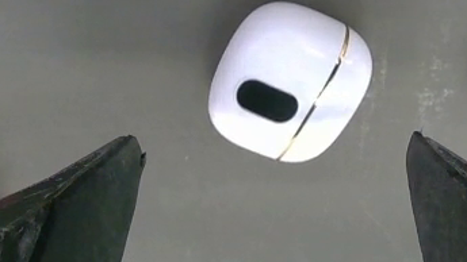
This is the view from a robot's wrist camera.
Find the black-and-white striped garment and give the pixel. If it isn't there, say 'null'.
null
